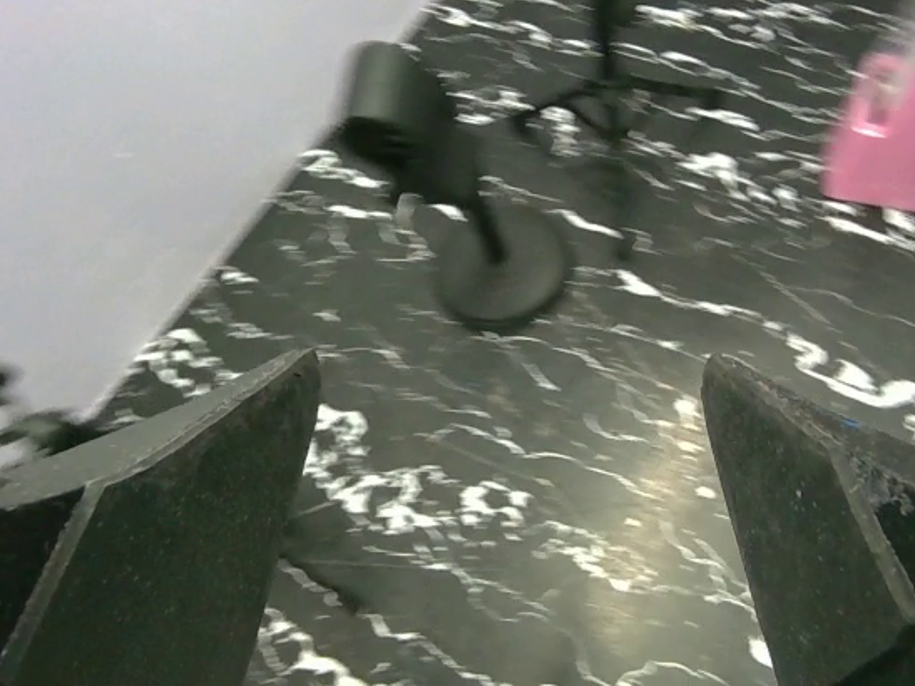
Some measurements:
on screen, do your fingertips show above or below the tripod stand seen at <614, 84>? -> In the shot, the fingertips are below the tripod stand seen at <614, 84>.
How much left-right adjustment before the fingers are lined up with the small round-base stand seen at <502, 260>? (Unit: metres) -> Roughly 0.010 m to the left for the small round-base stand seen at <502, 260>.
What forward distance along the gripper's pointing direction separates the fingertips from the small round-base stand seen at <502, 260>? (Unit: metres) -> Looks like 0.256 m.
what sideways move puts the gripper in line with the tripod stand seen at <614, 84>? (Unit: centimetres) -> From here, 7.2 cm to the right.
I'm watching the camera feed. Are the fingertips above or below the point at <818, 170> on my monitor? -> In the picture, the fingertips are below the point at <818, 170>.
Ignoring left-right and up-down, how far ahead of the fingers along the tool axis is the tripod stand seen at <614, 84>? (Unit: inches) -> Estimated 13.4 in.
